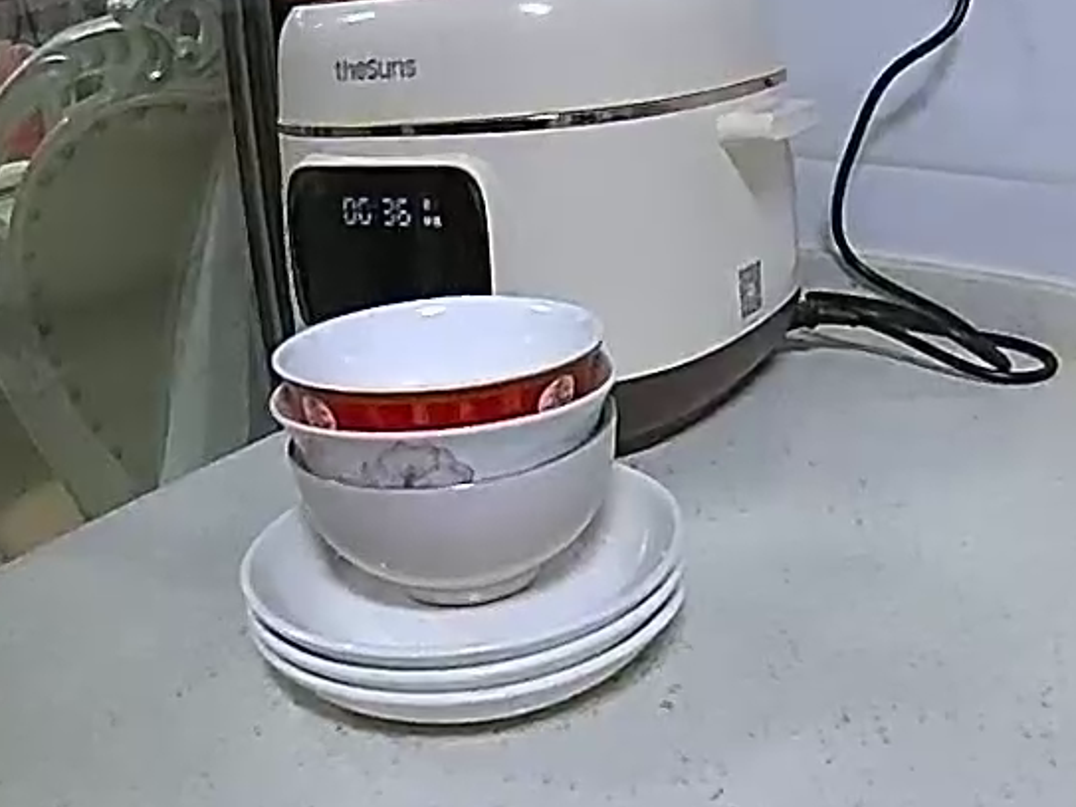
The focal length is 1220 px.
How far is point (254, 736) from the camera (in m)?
0.362
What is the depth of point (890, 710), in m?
0.356
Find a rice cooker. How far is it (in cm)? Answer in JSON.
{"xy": [591, 141], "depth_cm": 46.5}
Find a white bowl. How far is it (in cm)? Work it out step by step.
Pixel: (448, 544)
Opposite edges: (323, 539), (604, 502)
Span in pixels = sqrt((604 - 323)^2 + (539 - 502)^2) = 283 px
Actual span: about 8.7 cm
Depth = focal length * actual span / span in pixels = 1220 * 8.7 / 283 = 37.5 cm
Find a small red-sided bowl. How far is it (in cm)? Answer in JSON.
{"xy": [393, 347], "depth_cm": 39.0}
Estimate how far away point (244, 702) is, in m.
0.377
